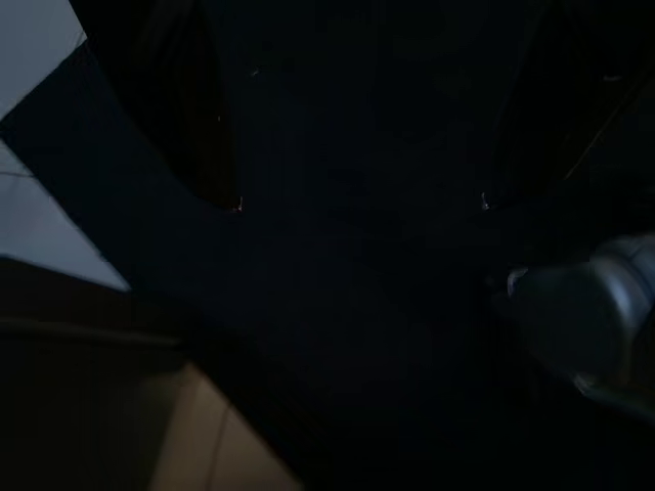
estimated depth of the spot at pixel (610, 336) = 0.247 meters.
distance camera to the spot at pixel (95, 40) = 0.063 meters.
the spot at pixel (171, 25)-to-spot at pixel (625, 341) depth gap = 0.183 meters.
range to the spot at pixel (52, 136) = 0.790 meters.
